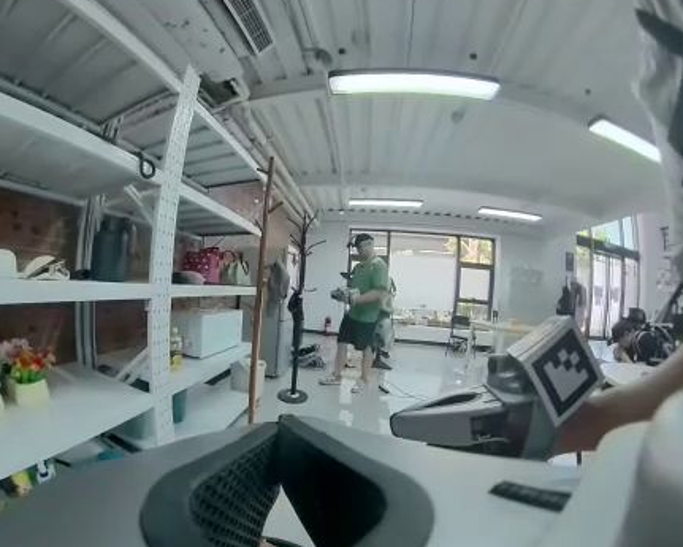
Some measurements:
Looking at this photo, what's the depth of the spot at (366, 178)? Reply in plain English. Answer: Its depth is about 3690 millimeters.
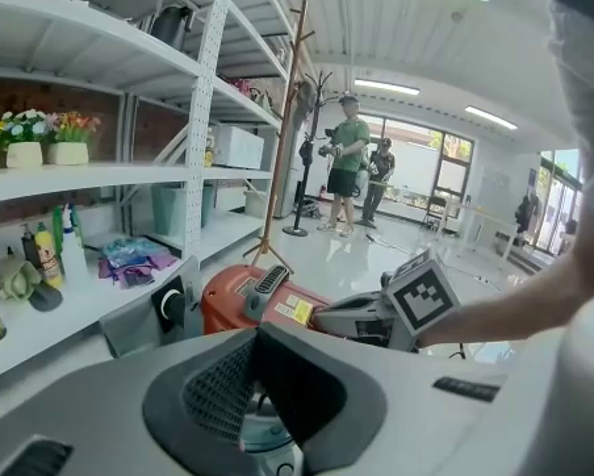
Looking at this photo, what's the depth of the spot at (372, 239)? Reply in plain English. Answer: Its depth is about 2612 millimeters.
